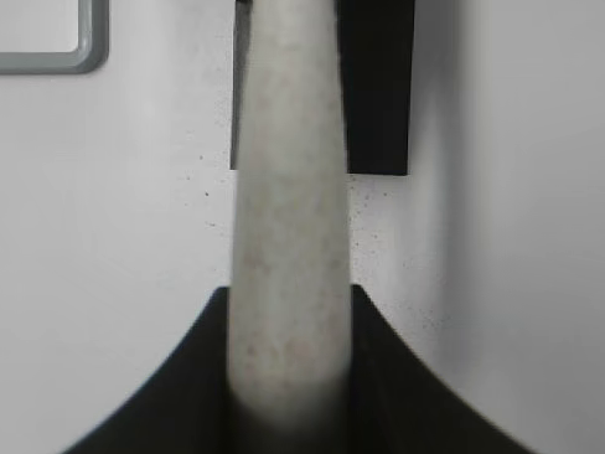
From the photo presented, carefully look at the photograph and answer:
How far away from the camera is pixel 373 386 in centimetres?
8.3

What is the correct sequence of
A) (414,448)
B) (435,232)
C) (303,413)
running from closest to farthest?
(414,448)
(303,413)
(435,232)

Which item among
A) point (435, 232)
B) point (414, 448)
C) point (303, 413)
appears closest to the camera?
point (414, 448)

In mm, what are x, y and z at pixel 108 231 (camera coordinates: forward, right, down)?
(280, -89, 2)

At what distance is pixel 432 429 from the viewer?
0.238ft

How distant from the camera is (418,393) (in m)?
0.081

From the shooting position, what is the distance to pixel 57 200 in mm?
282

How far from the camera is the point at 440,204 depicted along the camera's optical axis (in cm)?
26.4

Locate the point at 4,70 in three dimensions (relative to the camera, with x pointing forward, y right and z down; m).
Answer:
(0.278, -0.137, -0.072)

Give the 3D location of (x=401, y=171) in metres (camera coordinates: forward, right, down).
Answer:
(0.262, 0.043, -0.024)

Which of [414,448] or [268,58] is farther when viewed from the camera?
[268,58]

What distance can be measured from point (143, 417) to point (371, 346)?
0.116 ft

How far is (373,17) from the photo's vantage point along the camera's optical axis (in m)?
0.257

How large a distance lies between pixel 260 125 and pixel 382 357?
0.127 feet

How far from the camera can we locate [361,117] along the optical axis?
261 millimetres

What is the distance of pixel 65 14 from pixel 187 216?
10.7 cm

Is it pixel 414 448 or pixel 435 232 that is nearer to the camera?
pixel 414 448

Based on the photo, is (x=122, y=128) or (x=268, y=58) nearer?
(x=268, y=58)

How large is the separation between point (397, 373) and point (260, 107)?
0.043m

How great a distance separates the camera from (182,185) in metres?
0.276

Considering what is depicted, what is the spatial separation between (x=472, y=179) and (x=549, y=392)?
0.097 m

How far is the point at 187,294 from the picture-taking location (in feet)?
0.913

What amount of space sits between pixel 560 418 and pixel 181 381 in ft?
0.748
